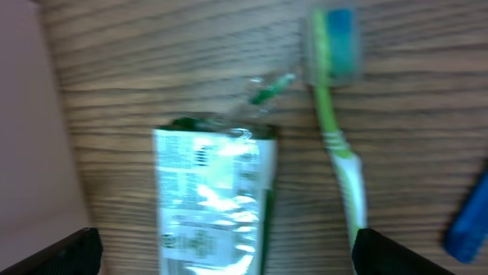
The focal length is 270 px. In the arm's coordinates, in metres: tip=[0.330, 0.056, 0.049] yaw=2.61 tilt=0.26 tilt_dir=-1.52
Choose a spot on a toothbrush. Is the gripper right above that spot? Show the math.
Toothbrush: pixel (344, 159)
Spot straight below the gripper: (233, 207)
Gap right in the image ≈ 0.052 m
Gap up in the image ≈ 0.021 m
Image right, in the arm's axes = (cos(yaw), sin(yaw)) = (cos(2.61), sin(2.61)) = (-0.862, 0.507)
Image up, in the arm's axes = (-sin(yaw), cos(yaw)) = (-0.507, -0.862)
Move = gap right × image right + gap up × image up = 0.052 × (-0.862, 0.507) + 0.021 × (-0.507, -0.862) = (-0.055, 0.008) m
New position = tip + move = (0.330, 0.056) + (-0.055, 0.008) = (0.275, 0.064) m
Length of the move = √((-0.055)² + 0.008²) = 0.056 m
Lined up (within 0.02 m)? 0.056 ≥ 0.02, so no
